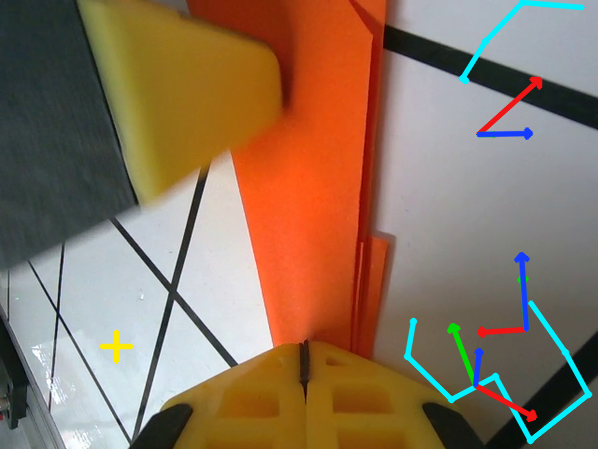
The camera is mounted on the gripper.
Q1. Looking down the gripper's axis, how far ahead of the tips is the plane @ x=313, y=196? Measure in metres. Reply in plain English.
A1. Estimated 0.013 m.

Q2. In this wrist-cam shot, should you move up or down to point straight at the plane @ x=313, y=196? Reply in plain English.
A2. The answer is up.

